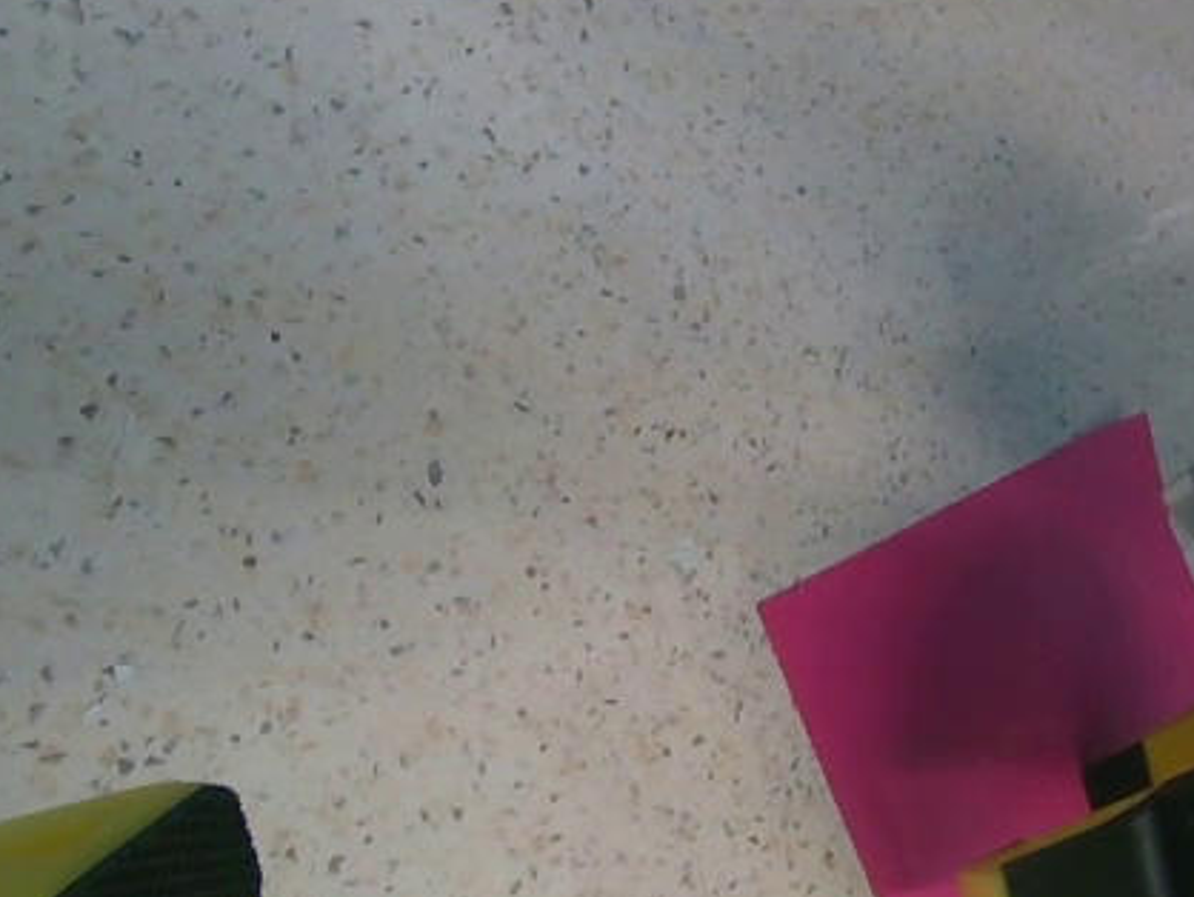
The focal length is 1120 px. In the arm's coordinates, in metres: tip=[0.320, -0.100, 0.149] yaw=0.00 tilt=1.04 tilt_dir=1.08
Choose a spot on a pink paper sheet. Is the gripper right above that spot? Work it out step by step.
Pink paper sheet: at (1009, 638)
Where the gripper would land: (284, 864)
Error right in the picture ~ 0.197 m
Error up in the picture ~ 0.068 m
Picture right, in the arm's axes = (cos(yaw), sin(yaw)) = (cos(0.00), sin(0.00)) = (1.000, 0.000)
Picture up, in the arm's axes = (-sin(yaw), cos(yaw)) = (0.000, 1.000)
Move = error right * picture right + error up * picture up = 0.197 * (1.000, 0.000) + 0.068 * (0.000, 1.000) = (0.197, 0.068) m
Target = tip + move = (0.320, -0.100) + (0.197, 0.068) = (0.517, -0.032) m
Length of the move = sqrt(0.197**2 + 0.068**2) = 0.208 m
Lined up (within 0.02 m)? 0.208 >= 0.02, so no
